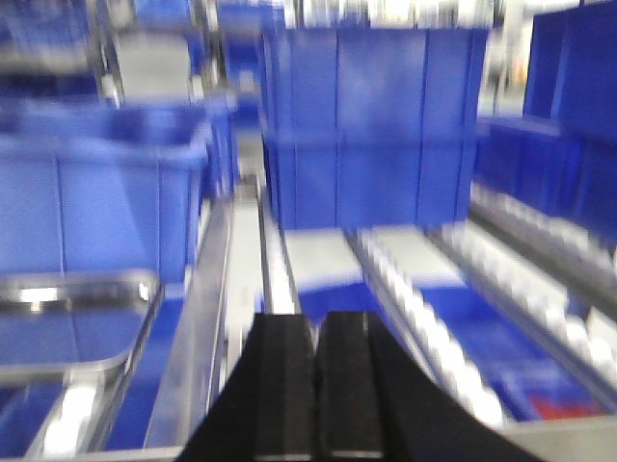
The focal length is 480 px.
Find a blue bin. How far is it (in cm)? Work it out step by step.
Location: (369, 132)
Opposite edges: (264, 128), (473, 128)
Span in pixels = 473 - 264 = 209 px
Physical span ≈ 33.1 cm
Depth = focal length × physical span / span in pixels = 480 × 33.1 / 209 = 76.0 cm
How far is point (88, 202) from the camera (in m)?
0.531
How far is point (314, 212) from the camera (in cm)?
77.3
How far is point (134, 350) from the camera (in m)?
0.435
